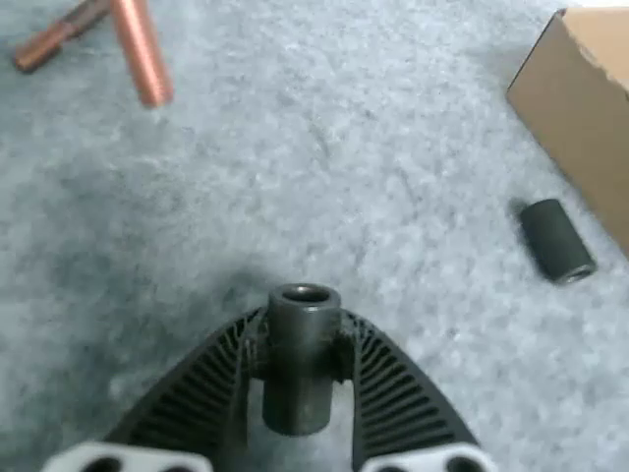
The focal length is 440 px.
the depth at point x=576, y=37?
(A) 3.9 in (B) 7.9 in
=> B
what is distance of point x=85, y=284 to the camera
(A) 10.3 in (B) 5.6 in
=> B
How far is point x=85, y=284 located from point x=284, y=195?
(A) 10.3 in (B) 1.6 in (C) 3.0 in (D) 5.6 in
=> C
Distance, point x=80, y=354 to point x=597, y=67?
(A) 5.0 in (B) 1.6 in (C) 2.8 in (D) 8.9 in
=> D
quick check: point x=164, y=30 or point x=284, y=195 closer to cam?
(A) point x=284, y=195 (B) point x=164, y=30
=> A
